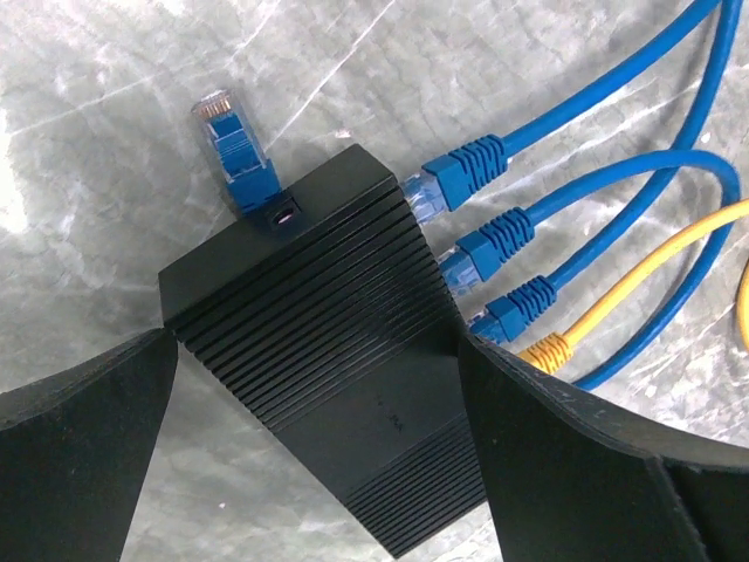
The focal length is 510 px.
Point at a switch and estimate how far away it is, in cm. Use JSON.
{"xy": [332, 341], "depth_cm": 14.1}
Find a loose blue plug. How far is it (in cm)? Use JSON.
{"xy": [229, 146], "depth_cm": 13.5}
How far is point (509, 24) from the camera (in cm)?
15.6
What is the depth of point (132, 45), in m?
0.12
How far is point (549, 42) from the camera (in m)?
0.16
